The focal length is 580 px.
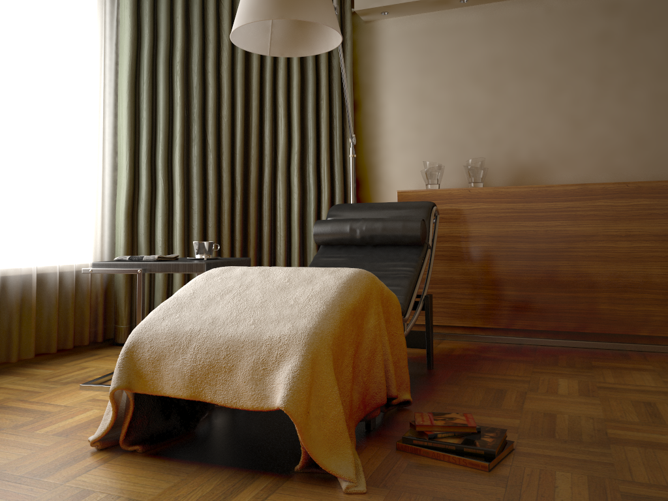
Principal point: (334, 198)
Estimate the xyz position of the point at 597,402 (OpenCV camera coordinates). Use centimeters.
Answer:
(97, 75, 212)

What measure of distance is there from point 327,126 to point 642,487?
2.84 m

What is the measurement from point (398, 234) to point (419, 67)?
1684 mm

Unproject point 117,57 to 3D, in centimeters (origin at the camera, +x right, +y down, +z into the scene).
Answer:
(-130, -84, 344)

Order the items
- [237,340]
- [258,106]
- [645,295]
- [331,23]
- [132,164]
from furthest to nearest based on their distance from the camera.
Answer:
[258,106] > [132,164] > [645,295] > [331,23] > [237,340]

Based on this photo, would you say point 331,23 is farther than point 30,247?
No

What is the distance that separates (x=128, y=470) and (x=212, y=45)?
2.64m

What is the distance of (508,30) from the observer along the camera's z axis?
380cm

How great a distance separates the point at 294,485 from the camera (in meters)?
1.44

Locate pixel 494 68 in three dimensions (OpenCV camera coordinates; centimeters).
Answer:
(107, -86, 382)

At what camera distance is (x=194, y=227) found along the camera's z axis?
11.3 ft

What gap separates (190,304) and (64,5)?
85.4 inches

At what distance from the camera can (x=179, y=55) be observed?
3474 millimetres

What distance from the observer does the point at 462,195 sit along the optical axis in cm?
342

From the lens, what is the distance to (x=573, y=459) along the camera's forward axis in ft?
5.21

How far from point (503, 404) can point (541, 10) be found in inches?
105

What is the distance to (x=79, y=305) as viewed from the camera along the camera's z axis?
3.13m

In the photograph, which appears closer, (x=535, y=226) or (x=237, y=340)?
(x=237, y=340)

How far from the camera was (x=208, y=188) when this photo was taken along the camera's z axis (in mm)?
3521

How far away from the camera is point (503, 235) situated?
3315mm

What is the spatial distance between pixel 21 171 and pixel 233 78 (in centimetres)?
140

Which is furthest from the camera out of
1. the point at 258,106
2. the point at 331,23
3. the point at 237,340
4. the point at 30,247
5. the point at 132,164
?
the point at 258,106

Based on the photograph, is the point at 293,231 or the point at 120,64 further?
the point at 293,231
